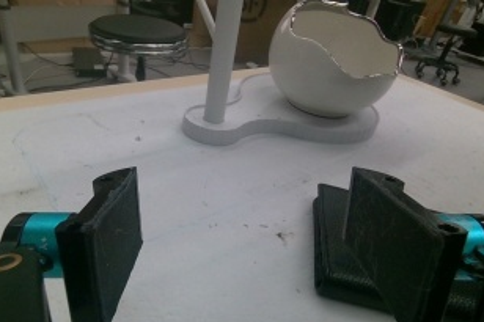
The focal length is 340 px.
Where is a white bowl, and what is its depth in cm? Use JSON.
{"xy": [332, 73], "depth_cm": 31.7}
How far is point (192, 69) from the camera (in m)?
2.260
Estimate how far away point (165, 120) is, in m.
0.345
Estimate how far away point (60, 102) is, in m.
0.345
